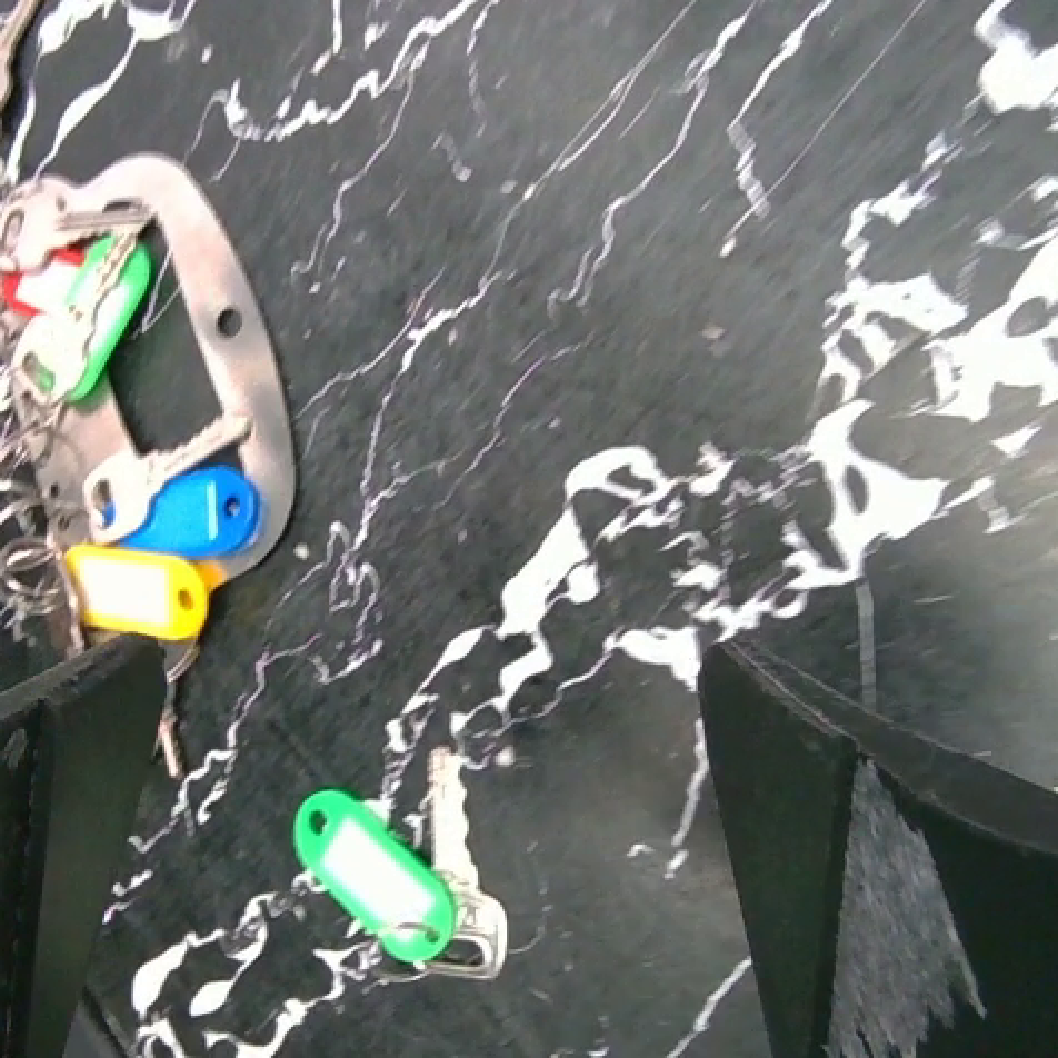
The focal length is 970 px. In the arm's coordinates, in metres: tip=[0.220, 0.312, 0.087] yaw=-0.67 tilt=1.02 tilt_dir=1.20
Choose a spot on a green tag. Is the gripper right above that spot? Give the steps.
Green tag: at (374, 876)
Where the gripper would land: (573, 643)
Offset right in the picture ~ -0.050 m
Offset up in the picture ~ -0.055 m
Picture right, in the arm's axes = (cos(yaw), sin(yaw)) = (cos(-0.67), sin(-0.67)) = (0.784, -0.621)
Picture up, in the arm's axes = (-sin(yaw), cos(yaw)) = (0.621, 0.784)
Move = offset right * picture right + offset up * picture up = -0.050 * (0.784, -0.621) + (-0.055) * (0.621, 0.784) = (-0.073, -0.012) m
New position = tip + move = (0.220, 0.312) + (-0.073, -0.012) = (0.147, 0.300) m
Length of the move = sqrt((-0.073)**2 + (-0.012)**2) = 0.074 m
Lined up (within 0.02 m)? 0.074 >= 0.02, so no
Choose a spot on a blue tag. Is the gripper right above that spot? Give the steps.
Blue tag: at (203, 512)
Where the gripper would land: (573, 643)
Offset right in the picture ~ -0.094 m
Offset up in the picture ~ 0.033 m
Picture right, in the arm's axes = (cos(yaw), sin(yaw)) = (cos(-0.67), sin(-0.67)) = (0.784, -0.621)
Picture up, in the arm's axes = (-sin(yaw), cos(yaw)) = (0.621, 0.784)
Move = offset right * picture right + offset up * picture up = -0.094 * (0.784, -0.621) + 0.033 * (0.621, 0.784) = (-0.053, 0.084) m
New position = tip + move = (0.220, 0.312) + (-0.053, 0.084) = (0.167, 0.396) m
Length of the move = sqrt((-0.053)**2 + 0.084**2) = 0.099 m
Lined up (within 0.02 m)? 0.099 >= 0.02, so no
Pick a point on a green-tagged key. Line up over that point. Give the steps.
Green-tagged key: at (125, 294)
Where the gripper would land: (573, 643)
Offset right in the picture ~ -0.121 m
Offset up in the picture ~ 0.093 m
Picture right, in the arm's axes = (cos(yaw), sin(yaw)) = (cos(-0.67), sin(-0.67)) = (0.784, -0.621)
Picture up, in the arm's axes = (-sin(yaw), cos(yaw)) = (0.621, 0.784)
Move = offset right * picture right + offset up * picture up = -0.121 * (0.784, -0.621) + 0.093 * (0.621, 0.784) = (-0.037, 0.148) m
New position = tip + move = (0.220, 0.312) + (-0.037, 0.148) = (0.183, 0.460) m
Length of the move = sqrt((-0.037)**2 + 0.148**2) = 0.153 m
Lined up before moving (within 0.02 m)? 0.153 >= 0.02, so no
